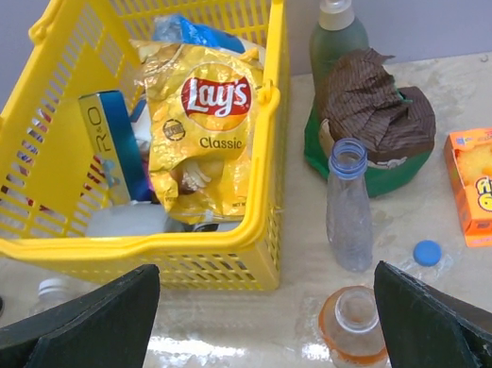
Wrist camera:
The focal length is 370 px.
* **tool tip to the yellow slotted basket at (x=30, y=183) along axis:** 22.8 cm.
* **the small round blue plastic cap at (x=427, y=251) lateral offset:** 20.2 cm right.
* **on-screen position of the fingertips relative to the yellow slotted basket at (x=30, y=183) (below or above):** Below.
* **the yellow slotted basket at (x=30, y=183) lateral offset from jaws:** 27.3 cm left.
